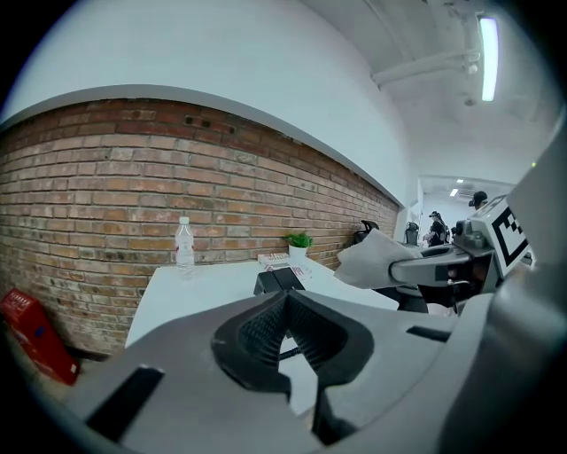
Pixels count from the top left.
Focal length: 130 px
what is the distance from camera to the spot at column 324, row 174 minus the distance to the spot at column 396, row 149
roughly -0.48 metres
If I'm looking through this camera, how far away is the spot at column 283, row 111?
roughly 0.48 metres
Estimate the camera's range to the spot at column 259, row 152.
roughly 0.61 metres
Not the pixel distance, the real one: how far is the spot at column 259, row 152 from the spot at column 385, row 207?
roughly 1.95 metres
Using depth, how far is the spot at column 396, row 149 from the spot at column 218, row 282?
roughly 2.34 metres
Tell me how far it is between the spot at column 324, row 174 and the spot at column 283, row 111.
roughly 0.51 metres
